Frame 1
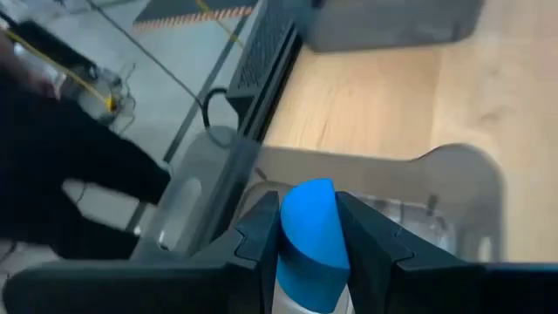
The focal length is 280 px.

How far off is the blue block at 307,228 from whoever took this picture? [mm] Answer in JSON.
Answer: {"result_mm": 91}
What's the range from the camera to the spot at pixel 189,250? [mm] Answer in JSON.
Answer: {"result_mm": 231}
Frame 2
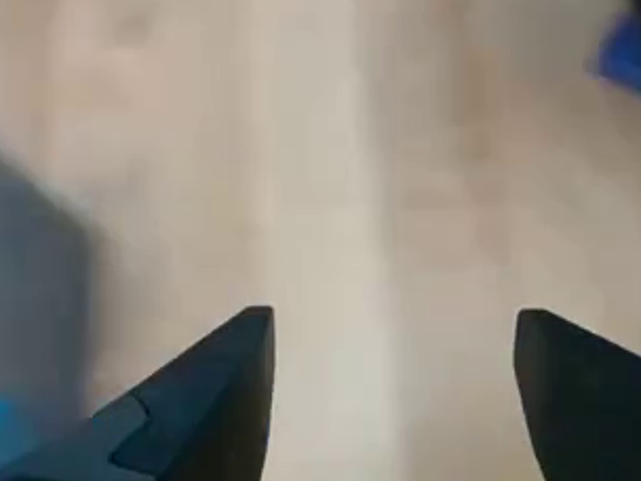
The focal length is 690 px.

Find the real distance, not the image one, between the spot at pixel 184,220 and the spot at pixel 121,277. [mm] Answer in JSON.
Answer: {"result_mm": 34}
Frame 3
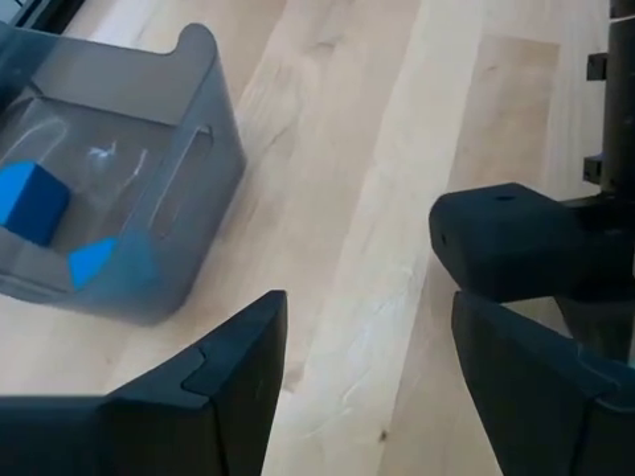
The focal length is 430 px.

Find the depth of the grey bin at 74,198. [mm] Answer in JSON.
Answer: {"result_mm": 264}
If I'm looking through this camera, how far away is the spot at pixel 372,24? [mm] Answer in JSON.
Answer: {"result_mm": 294}
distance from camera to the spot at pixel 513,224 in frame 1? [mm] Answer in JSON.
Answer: {"result_mm": 187}
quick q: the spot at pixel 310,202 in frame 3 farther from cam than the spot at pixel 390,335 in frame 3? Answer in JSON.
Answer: {"result": true}
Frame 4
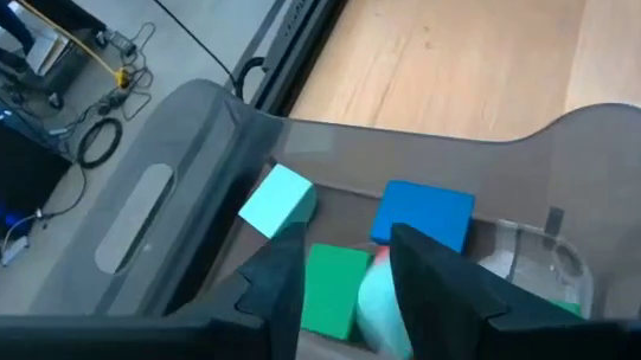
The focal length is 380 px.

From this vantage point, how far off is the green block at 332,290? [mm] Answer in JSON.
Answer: {"result_mm": 164}
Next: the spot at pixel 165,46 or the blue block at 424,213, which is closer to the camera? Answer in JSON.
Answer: {"result": "blue block at 424,213"}
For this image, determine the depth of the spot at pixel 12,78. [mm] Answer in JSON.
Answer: {"result_mm": 2211}
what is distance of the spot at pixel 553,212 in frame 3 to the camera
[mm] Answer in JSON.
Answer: {"result_mm": 140}
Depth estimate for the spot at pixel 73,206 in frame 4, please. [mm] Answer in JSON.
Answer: {"result_mm": 1752}
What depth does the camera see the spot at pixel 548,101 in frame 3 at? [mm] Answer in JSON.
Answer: {"result_mm": 255}
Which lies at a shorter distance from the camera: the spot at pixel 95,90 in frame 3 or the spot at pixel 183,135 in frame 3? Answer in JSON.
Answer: {"result": "spot at pixel 183,135 in frame 3"}
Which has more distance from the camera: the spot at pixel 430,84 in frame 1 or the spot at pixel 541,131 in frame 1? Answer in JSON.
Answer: {"result": "spot at pixel 430,84 in frame 1"}
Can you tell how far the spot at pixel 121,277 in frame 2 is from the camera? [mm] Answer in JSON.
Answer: {"result_mm": 276}
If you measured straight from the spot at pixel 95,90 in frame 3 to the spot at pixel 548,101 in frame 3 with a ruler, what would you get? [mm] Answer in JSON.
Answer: {"result_mm": 281}
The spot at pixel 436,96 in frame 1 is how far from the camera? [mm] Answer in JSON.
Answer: {"result_mm": 256}
